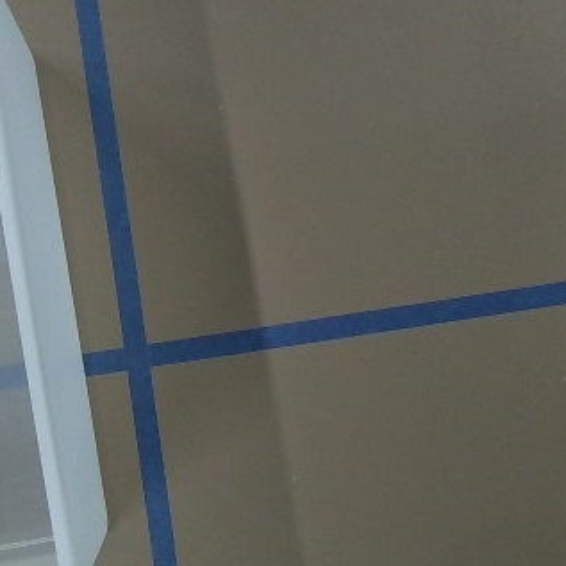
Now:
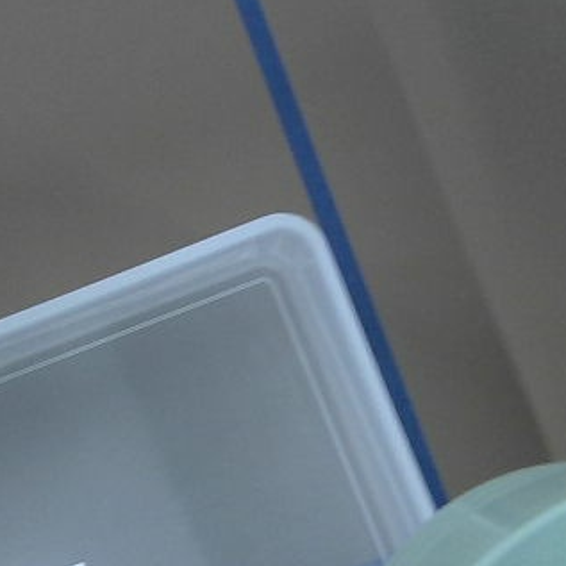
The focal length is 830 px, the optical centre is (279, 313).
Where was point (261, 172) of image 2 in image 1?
out of view
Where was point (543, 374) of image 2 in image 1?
[255, 210]
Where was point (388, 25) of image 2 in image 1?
out of view
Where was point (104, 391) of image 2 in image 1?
out of view
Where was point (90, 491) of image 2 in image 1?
out of view
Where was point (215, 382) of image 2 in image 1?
out of view
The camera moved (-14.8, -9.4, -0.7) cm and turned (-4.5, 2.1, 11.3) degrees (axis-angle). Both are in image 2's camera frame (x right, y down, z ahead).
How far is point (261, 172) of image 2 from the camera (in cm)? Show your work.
In image 1: out of view, so can't triangulate
Depth by eye ≈ 35.2 cm
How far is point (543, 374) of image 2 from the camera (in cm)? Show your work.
In image 1: (255, 210)
Lens distortion: small
Corrected for the turn = (255, 210) rotated by (4.5, -2.1, -11.3) degrees = (198, 153)
Shift in x = 198 - 543 = -345 px
Pixels from centre = 198 - 279 = -81 px
Depth = (focal length · move right - pixels from centre · move ahead) / shift = (830 · (-14.8) - (-81) · (-0.7)) / (-345) = (-12284 - 56.7) / (-345) = -12340.7 / (-345) = 35.8 cm
